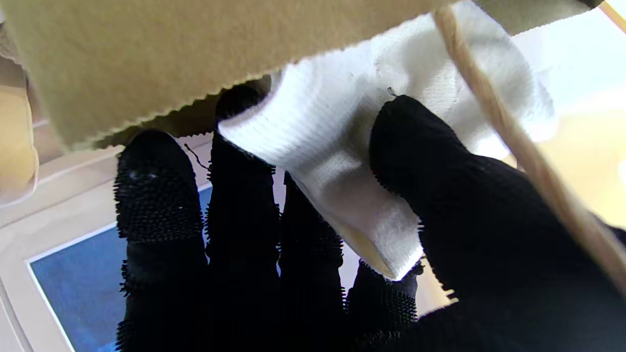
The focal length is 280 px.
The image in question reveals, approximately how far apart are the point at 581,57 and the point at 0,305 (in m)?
0.605

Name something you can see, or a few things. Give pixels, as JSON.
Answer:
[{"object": "white sock", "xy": [339, 140]}]

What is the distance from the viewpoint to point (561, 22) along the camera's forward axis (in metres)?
0.292

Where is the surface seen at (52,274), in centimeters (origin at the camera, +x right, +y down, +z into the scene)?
(-23.6, 8.9, 24.3)

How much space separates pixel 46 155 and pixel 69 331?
0.162 meters

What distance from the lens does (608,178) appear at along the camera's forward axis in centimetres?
28.0

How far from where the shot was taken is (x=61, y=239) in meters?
0.245

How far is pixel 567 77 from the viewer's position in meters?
0.284

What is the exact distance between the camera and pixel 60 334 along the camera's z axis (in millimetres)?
243

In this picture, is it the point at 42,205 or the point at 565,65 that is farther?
the point at 565,65

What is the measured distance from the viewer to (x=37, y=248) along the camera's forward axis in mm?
242

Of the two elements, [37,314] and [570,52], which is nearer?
[37,314]

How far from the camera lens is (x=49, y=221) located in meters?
0.244

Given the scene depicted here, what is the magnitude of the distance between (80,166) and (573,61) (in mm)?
487

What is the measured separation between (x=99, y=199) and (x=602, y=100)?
0.494m

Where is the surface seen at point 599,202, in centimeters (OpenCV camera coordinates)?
(28.3, 2.6, 27.9)

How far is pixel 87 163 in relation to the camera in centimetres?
24.9
